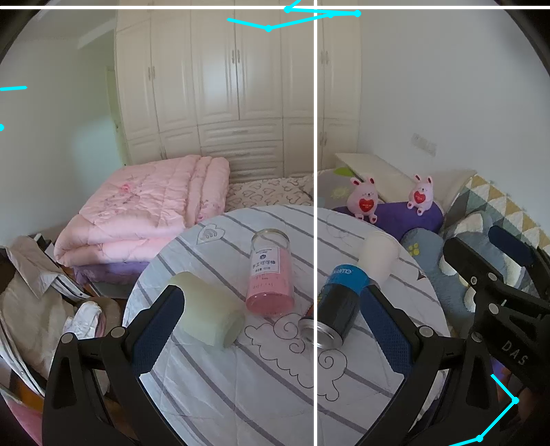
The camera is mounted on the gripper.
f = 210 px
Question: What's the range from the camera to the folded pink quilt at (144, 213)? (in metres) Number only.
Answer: 0.841

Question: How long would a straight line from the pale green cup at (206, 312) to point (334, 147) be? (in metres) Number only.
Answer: 2.092

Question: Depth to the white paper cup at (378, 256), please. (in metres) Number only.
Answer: 0.302

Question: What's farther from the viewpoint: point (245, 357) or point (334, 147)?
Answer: point (334, 147)

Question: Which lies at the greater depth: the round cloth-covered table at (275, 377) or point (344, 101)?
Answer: point (344, 101)

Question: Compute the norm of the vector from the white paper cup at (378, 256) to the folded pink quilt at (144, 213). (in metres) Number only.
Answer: 0.921

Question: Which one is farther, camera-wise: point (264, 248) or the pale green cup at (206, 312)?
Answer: point (264, 248)

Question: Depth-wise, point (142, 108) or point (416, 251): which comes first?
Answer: point (416, 251)

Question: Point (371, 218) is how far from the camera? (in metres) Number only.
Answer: 0.702

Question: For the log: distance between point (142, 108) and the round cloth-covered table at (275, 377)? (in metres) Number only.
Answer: 2.228

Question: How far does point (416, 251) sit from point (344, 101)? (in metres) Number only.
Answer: 1.663

